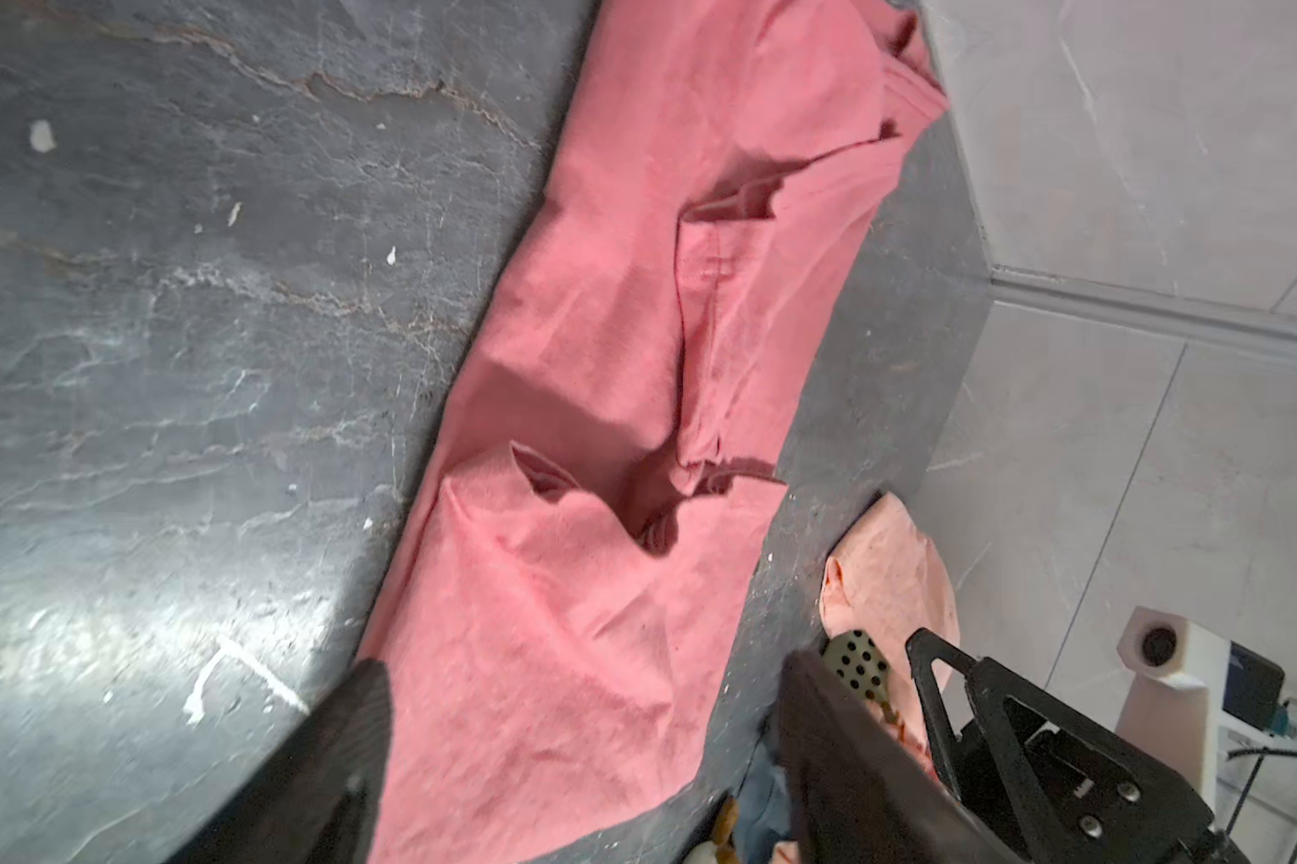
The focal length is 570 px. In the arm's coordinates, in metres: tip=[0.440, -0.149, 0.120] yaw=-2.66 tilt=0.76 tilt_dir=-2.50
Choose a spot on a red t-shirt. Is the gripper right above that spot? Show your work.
Red t-shirt: pixel (610, 414)
Spot straight below the gripper: (331, 460)
Gap right in the picture ~ 0.106 m
Gap up in the picture ~ -0.016 m (as if seen from straight overhead; perspective puts the point's pixel above the landing spot)
Picture right, in the arm's axes = (cos(yaw), sin(yaw)) = (cos(-2.66), sin(-2.66)) = (-0.886, -0.463)
Picture up, in the arm's axes = (-sin(yaw), cos(yaw)) = (0.463, -0.886)
Move = gap right * picture right + gap up * picture up = 0.106 * (-0.886, -0.463) + (-0.016) * (0.463, -0.886) = (-0.101, -0.035) m
Target = tip + move = (0.440, -0.149) + (-0.101, -0.035) = (0.339, -0.184) m
Length of the move = sqrt((-0.101)**2 + (-0.035)**2) = 0.107 m
Lined up (within 0.02 m)? 0.107 >= 0.02, so no
